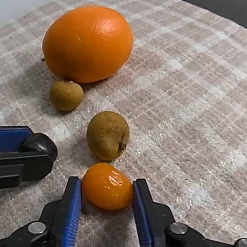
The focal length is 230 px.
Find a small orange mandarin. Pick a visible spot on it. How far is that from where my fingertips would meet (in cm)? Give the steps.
Where the fingertips would meet: pixel (106, 190), depth: about 12.9 cm
Small orange mandarin: pixel (107, 186), depth: about 11.2 cm
Forward = object depth - fingertip depth = 11.2 - 12.9 = -1.7 cm
Right of the fingertips: about 0.0 cm
Down from the fingertips: about -0.7 cm
Straight-line distance = sqrt(forward^2 + right^2 + down^2) = sqrt((-1.7)^2 + 0.0^2 + (-0.7)^2) = 1.8 cm
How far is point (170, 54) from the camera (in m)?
0.202
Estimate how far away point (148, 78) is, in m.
0.187
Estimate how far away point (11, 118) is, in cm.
17.8
